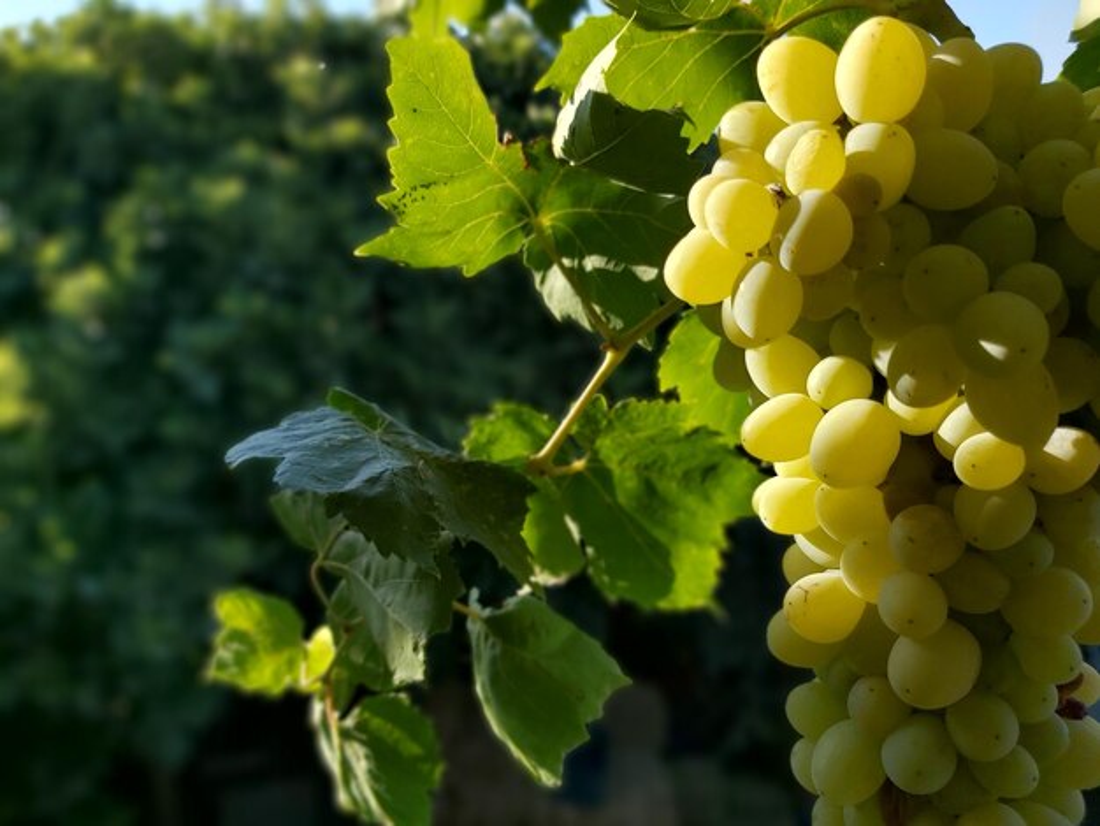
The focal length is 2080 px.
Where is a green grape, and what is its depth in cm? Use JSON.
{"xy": [881, 71], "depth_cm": 42.1}
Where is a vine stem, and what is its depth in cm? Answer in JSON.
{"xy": [594, 387], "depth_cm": 50.8}
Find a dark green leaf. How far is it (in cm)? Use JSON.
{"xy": [396, 484], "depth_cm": 45.7}
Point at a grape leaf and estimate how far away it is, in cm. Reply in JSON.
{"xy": [498, 181], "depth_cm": 50.6}
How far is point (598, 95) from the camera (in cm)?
46.1
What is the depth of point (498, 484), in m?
0.488
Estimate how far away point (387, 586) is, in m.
0.511
